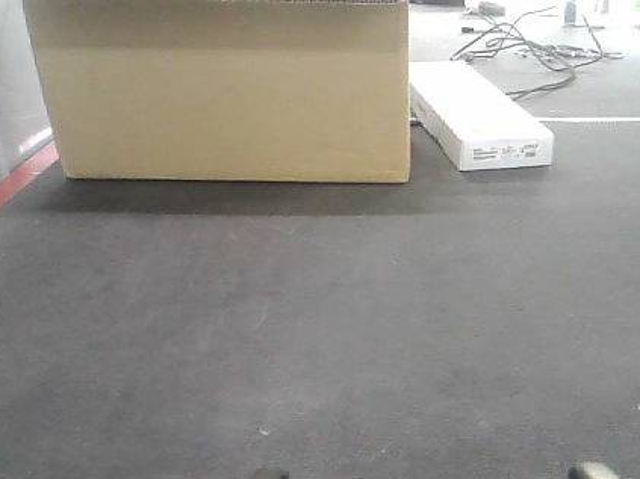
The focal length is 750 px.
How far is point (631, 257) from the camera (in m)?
0.81
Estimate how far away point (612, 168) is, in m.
1.09
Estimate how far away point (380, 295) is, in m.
0.72
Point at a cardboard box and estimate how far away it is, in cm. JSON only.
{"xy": [165, 89], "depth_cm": 93.3}
